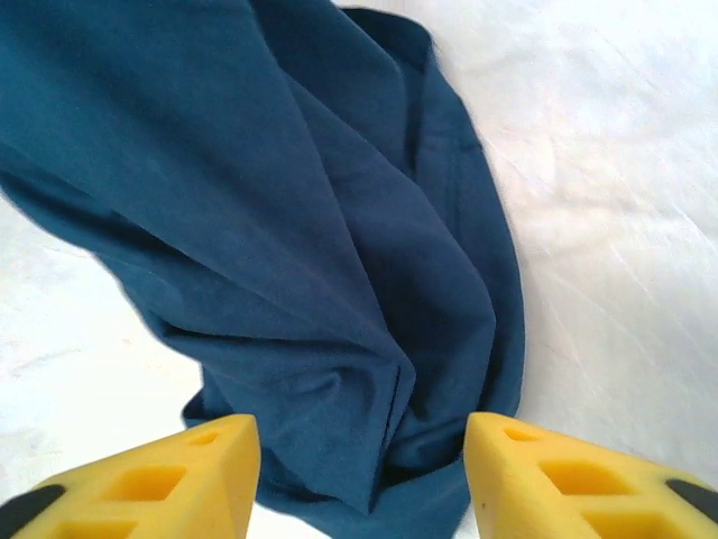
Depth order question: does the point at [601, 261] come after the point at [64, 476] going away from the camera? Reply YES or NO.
YES.
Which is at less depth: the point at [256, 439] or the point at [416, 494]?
point at [256, 439]
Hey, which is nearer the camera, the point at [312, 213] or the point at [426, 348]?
point at [312, 213]
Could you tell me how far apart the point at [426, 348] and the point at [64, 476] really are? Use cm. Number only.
15.0
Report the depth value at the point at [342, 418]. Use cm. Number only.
17.4
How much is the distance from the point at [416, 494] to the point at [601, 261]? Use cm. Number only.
13.8
